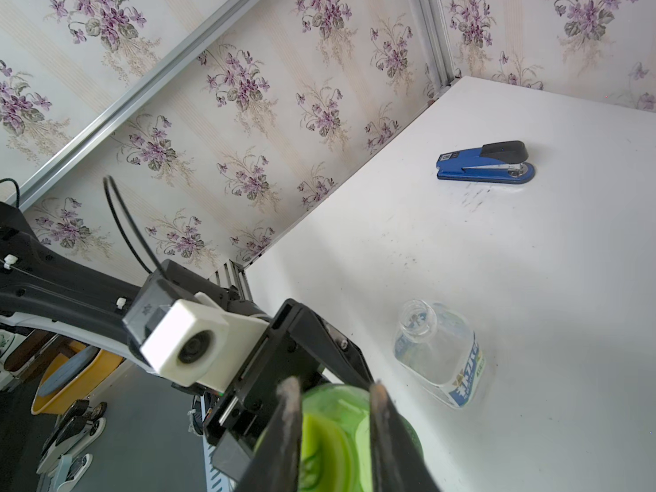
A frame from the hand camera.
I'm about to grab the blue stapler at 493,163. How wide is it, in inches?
Approx. 2.3 inches
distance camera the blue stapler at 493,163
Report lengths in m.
Approx. 0.490 meters
